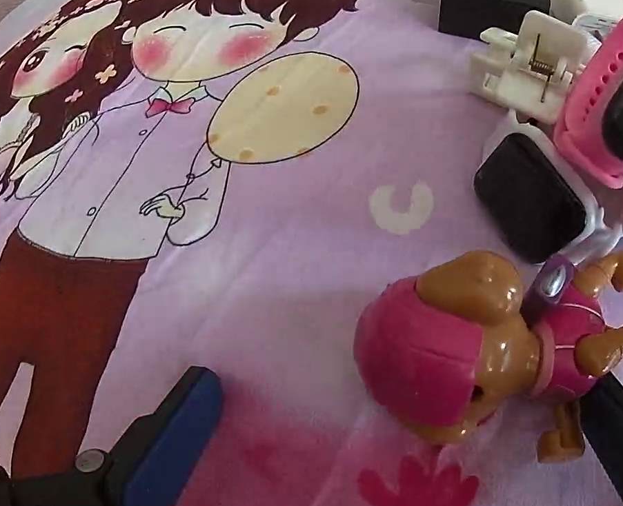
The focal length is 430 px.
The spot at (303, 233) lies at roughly 13.7 cm from the camera.
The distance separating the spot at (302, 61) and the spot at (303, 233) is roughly 9.1 cm.
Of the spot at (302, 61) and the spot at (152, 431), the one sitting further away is the spot at (302, 61).
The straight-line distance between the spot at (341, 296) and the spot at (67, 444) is 10.6 cm.
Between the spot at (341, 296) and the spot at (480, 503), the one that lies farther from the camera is the spot at (341, 296).
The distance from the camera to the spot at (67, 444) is 11.4 cm.
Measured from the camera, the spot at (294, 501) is 9.8 cm away.
